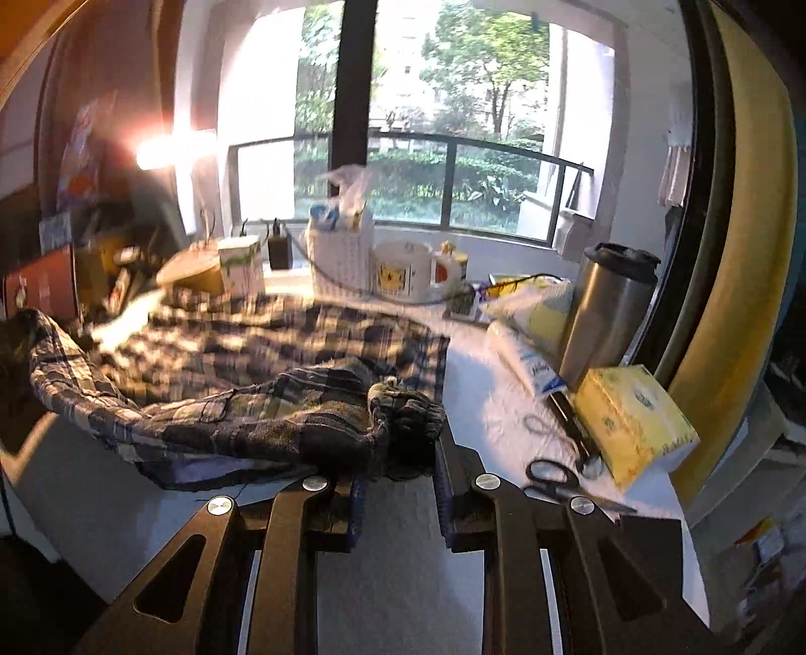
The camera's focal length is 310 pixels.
Report the longest visible dimension of the mug at (401, 264).
A. 14.2cm B. 9.2cm
Answer: A
How far is the white basket at (340, 255) from where the picture was taken?
A. 25.8cm B. 45.6cm
Answer: B
Please report the distance between the lens and the yellow tissue box at (639, 428).
A. 20.0cm B. 42.5cm
Answer: A
